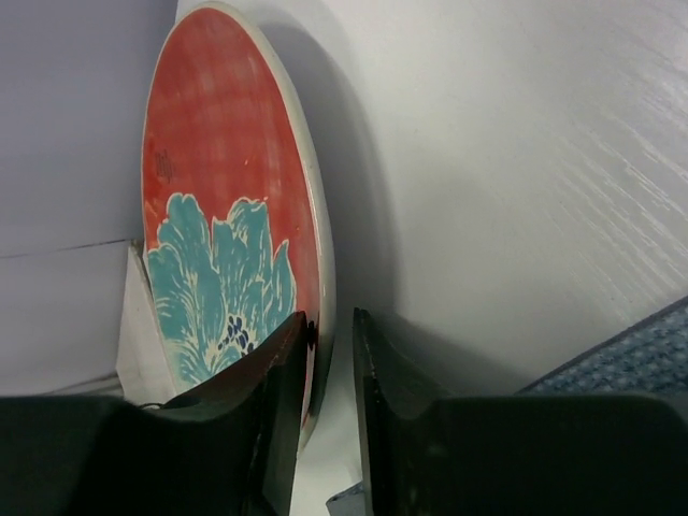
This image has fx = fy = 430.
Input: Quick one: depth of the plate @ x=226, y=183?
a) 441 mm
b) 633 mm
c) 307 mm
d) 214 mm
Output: d)
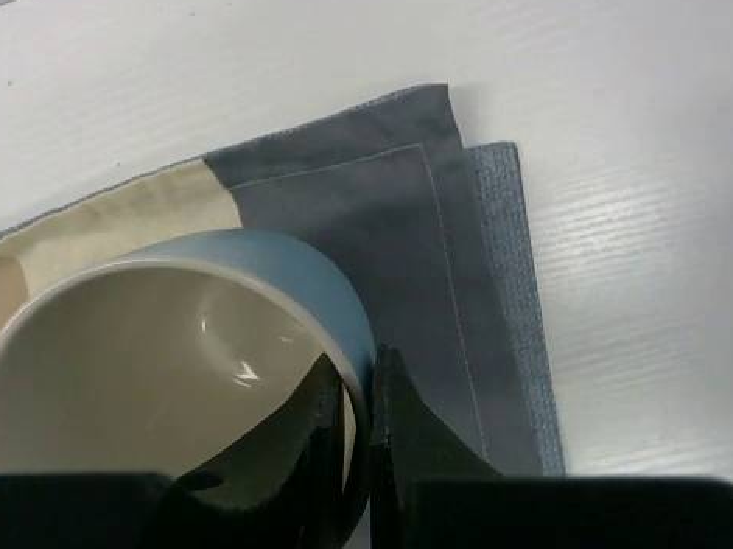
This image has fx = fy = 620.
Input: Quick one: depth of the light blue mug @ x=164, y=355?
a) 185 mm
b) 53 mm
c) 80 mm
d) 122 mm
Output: a)
